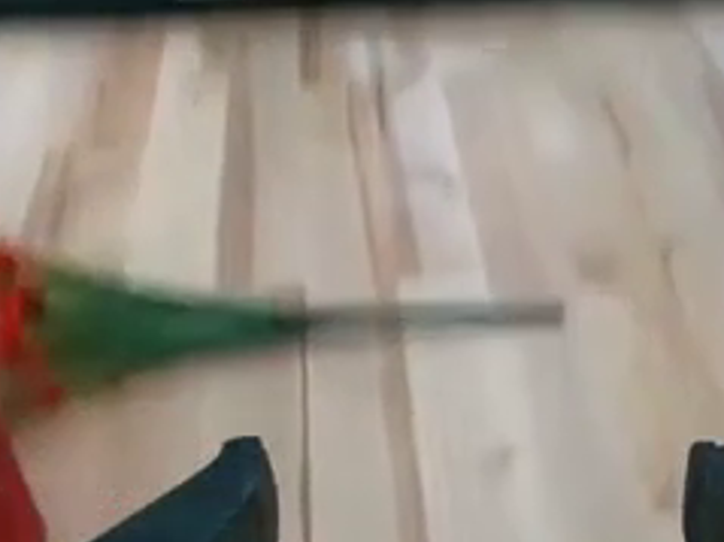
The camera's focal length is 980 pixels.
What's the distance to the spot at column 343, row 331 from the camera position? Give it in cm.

44.8

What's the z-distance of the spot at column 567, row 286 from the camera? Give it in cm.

46.8

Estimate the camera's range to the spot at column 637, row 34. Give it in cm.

65.0

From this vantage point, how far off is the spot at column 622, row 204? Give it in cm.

51.4

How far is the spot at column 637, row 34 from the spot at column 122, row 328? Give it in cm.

40.3

